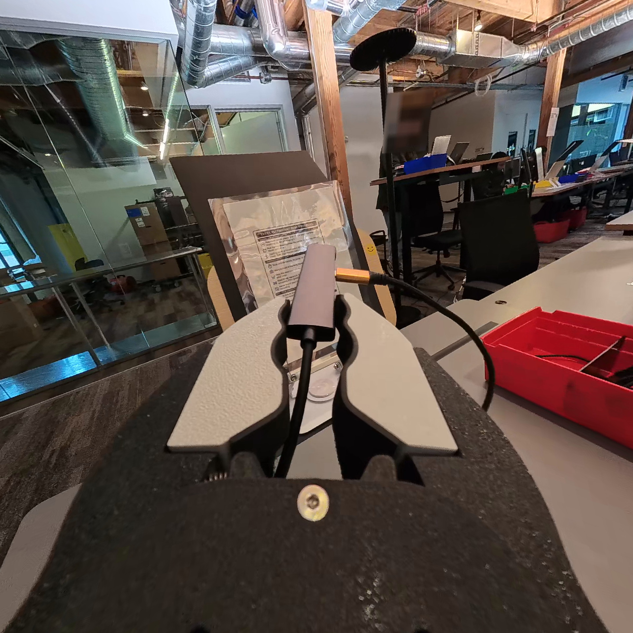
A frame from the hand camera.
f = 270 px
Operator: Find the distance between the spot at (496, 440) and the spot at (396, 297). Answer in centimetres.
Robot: Going straight from the spot at (496, 440) to the spot at (396, 297) covers 234.8 centimetres.
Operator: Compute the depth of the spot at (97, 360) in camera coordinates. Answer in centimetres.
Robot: From where the picture was taken, the spot at (97, 360) is about 250.2 centimetres away.
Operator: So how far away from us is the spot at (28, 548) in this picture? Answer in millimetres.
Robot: The camera sees the spot at (28, 548) at a depth of 393 millimetres.
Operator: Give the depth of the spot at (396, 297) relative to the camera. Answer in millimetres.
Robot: In camera coordinates, the spot at (396, 297) has a depth of 2310 millimetres.
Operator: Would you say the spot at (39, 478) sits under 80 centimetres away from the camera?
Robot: no
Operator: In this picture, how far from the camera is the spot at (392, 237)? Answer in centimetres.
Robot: The spot at (392, 237) sits 212.8 centimetres from the camera.
